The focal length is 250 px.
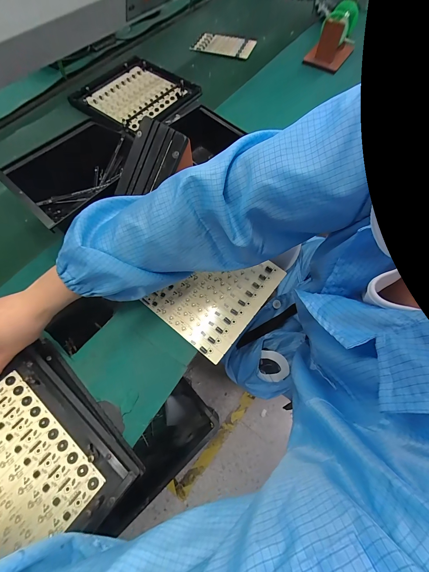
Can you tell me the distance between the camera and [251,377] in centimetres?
56.0

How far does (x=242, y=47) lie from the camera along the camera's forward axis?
0.758 metres

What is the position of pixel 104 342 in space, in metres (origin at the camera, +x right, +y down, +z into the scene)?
(-0.171, 0.087, 0.384)

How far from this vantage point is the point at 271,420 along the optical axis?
3.230 feet

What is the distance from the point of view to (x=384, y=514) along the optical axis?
0.134m

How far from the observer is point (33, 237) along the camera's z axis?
48.5 cm

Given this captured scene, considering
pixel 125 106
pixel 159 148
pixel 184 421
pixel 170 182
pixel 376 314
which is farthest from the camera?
pixel 184 421

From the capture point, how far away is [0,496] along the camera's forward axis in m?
0.288

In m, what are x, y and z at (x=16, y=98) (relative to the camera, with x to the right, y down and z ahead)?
(-0.478, -0.453, 0.598)

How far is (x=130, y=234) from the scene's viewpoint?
274mm

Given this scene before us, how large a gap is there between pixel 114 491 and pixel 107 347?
17.7 cm

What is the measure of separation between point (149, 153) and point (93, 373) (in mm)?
325

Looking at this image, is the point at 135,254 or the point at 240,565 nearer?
the point at 240,565

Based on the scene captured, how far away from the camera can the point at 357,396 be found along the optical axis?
0.241 m

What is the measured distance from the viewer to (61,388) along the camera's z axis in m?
0.340

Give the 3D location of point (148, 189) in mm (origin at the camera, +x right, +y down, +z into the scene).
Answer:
(-92, -135, 346)

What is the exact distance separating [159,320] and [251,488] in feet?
2.828

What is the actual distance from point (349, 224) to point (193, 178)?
173 mm

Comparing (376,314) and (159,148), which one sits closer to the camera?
(376,314)

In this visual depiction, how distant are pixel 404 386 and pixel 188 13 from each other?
125.6 centimetres

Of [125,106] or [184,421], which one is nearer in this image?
[125,106]

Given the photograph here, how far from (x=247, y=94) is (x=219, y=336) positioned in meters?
0.632

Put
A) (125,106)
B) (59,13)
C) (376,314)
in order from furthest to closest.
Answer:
(125,106) → (59,13) → (376,314)
